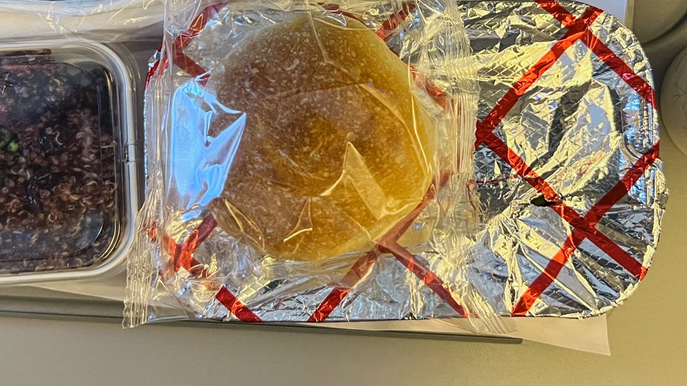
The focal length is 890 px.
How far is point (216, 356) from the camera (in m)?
0.36
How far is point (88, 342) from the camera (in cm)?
35.4
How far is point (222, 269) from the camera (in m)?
0.31
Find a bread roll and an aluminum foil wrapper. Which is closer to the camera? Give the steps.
Bread roll: at (320, 138), depth ~ 28.6 cm
Aluminum foil wrapper: at (524, 191), depth ~ 32.5 cm
Comparison: 28.6 < 32.5
Closer: bread roll
